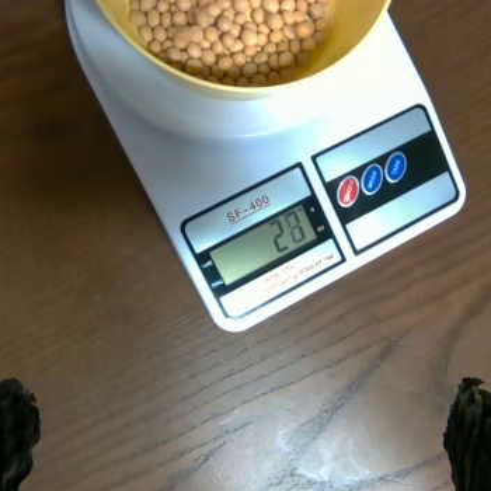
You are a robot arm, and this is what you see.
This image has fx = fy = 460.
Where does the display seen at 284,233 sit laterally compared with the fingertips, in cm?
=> 1.8 cm to the right, roughly.
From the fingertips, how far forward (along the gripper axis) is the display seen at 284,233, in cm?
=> Around 13.7 cm forward.
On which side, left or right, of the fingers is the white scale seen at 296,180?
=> From what I can see, right.
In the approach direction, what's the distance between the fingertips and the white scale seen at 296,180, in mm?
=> About 148 mm along the axis.
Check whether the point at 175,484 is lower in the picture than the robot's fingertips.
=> Yes.
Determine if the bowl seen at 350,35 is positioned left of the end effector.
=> no
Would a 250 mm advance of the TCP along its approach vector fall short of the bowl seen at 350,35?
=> no
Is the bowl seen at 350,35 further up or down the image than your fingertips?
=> The bowl seen at 350,35 is further up in the image.
